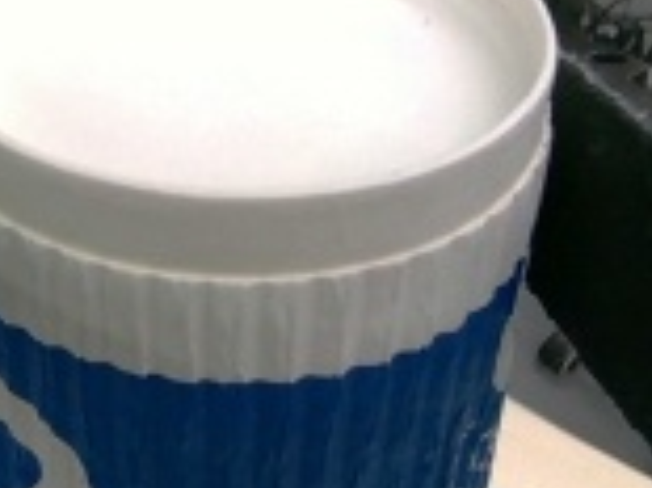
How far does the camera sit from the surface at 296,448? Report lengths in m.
0.081 metres

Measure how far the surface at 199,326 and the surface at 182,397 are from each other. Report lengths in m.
0.008 metres

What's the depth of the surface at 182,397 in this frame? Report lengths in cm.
7.7 centimetres

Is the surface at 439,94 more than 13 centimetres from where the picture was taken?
no

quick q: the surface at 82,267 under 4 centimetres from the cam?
no

